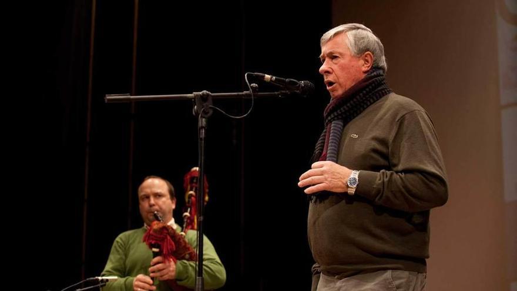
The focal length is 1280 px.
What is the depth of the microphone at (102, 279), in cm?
556.2
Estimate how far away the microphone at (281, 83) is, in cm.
490.2
